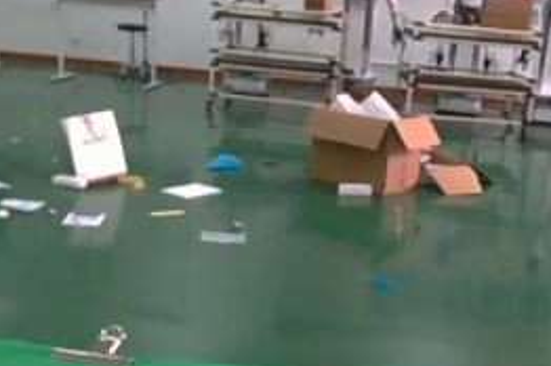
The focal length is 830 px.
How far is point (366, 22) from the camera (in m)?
6.006
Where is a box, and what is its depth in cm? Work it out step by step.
Pixel: (356, 148)
Edges: (311, 146), (420, 158)
Span in pixels = √((420 − 311)² + (158 − 146)²) = 110 px
True span ≈ 58.5 cm
Distance from the camera = focal length × true span ÷ span in pixels = 830 × 58.5 ÷ 110 = 441.4 cm
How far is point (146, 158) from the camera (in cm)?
457.2
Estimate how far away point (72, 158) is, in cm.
439.5
